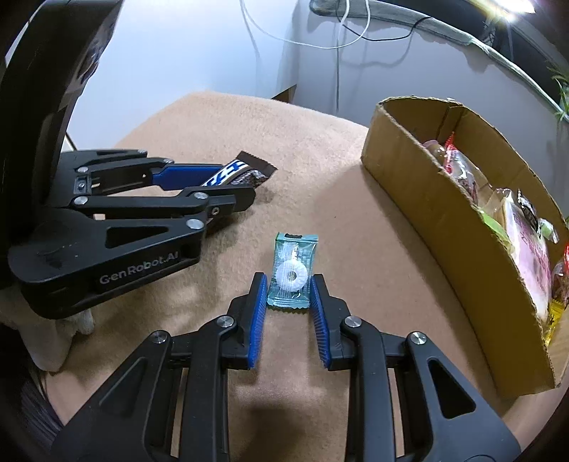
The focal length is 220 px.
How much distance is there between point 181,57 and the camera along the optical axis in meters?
0.251

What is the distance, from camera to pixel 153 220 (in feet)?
0.261

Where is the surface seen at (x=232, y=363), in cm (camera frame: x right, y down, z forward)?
(-1.9, 4.9, 6.3)

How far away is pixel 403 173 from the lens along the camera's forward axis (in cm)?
13.3

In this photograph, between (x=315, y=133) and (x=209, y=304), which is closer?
(x=209, y=304)

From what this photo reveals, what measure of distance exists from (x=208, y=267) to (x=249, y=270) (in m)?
0.027

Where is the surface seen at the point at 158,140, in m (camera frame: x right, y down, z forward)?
(-0.153, -0.100, 0.217)

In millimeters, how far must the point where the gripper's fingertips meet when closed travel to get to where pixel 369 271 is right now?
52

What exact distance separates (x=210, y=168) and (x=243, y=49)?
392 mm

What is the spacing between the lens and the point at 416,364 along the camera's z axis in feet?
0.165

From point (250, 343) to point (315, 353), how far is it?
5.2 cm

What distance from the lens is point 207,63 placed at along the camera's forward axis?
0.994ft

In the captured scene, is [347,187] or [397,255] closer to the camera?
[397,255]

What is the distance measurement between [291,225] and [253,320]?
8.1cm

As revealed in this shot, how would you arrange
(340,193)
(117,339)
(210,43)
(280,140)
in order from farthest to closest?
(210,43) → (280,140) → (340,193) → (117,339)

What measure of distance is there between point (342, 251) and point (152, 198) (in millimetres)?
115

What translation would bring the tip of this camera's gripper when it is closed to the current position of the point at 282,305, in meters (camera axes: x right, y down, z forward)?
(-0.003, 0.009, -0.012)

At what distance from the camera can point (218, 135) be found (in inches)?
8.34

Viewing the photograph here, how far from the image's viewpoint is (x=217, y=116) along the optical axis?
237mm

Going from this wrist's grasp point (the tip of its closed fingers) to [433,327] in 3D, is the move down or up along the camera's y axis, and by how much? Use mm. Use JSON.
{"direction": "down", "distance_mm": 31}

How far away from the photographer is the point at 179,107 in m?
0.265

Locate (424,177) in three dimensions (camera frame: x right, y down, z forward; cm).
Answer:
(8.4, -2.9, 11.3)

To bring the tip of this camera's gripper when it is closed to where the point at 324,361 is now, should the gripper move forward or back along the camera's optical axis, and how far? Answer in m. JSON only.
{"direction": "back", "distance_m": 0.061}

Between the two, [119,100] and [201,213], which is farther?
[119,100]

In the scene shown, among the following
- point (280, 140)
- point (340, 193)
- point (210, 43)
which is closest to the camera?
point (340, 193)

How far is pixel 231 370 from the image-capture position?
0.320 ft
